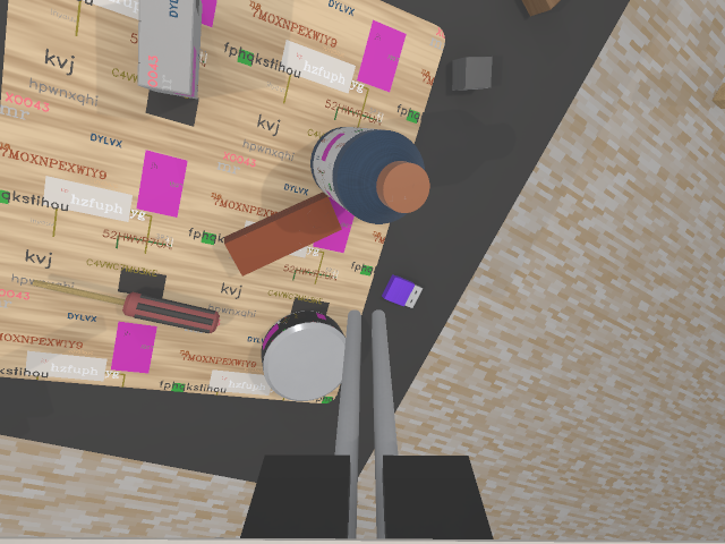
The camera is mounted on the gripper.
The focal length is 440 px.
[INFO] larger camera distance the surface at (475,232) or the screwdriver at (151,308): the surface at (475,232)
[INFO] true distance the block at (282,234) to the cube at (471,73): 22 cm
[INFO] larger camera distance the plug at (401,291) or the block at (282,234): the plug
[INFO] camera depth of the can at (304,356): 41 cm
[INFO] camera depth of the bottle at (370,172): 28 cm
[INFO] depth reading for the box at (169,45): 27 cm
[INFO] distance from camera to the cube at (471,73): 38 cm
